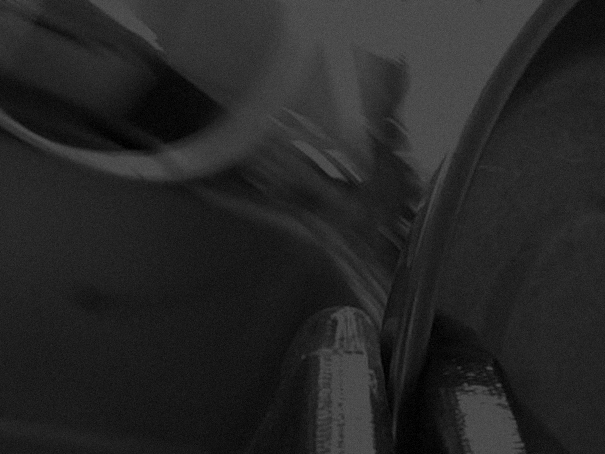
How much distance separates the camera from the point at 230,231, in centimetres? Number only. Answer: 44.6
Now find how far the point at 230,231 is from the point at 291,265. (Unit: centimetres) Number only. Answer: 5.5
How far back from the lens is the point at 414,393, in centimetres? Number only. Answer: 7.6
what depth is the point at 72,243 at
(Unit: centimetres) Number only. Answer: 41.5
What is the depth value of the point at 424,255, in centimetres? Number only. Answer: 7.7
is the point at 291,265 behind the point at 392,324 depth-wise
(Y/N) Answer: Y.
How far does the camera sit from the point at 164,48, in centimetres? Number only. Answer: 43.2
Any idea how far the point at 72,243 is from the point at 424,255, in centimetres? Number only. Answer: 37.6
